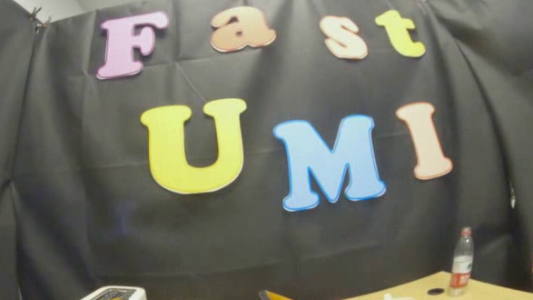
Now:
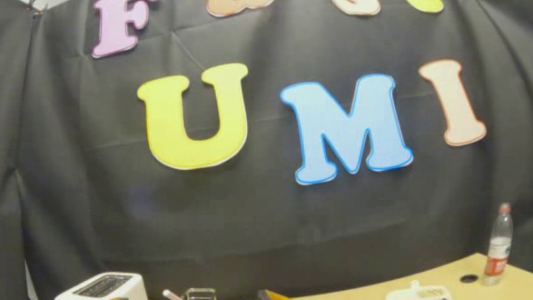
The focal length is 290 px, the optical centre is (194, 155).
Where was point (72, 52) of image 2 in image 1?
[76, 70]
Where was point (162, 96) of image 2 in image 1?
[165, 124]
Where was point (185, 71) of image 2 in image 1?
[187, 101]
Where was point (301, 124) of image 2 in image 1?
[290, 157]
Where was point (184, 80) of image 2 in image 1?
[187, 110]
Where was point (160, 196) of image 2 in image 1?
[157, 217]
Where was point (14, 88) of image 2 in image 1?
[15, 99]
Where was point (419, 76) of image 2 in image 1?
[396, 117]
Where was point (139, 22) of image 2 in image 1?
[145, 48]
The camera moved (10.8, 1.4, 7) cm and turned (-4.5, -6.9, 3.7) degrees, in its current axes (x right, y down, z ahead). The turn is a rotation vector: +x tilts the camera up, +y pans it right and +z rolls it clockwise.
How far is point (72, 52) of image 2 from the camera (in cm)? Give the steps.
Match in image 1: (76, 70)
Lens distortion: too large to triangulate
Depth ≈ 103.0 cm
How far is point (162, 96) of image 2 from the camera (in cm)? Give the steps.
Match in image 1: (165, 124)
Lens distortion: too large to triangulate
Depth ≈ 89.4 cm
